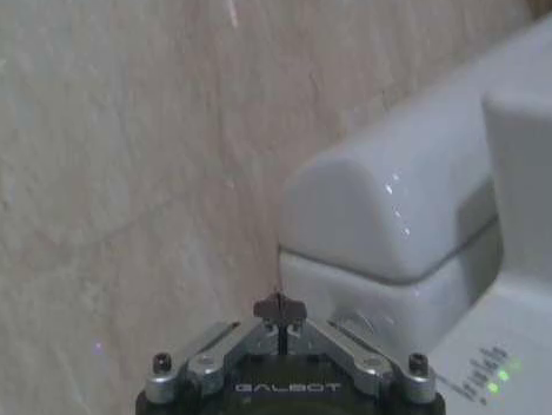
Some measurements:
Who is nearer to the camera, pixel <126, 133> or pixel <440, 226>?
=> Pixel <440, 226>
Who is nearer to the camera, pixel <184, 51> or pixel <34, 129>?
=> Pixel <34, 129>
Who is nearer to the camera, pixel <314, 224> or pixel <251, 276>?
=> Pixel <314, 224>
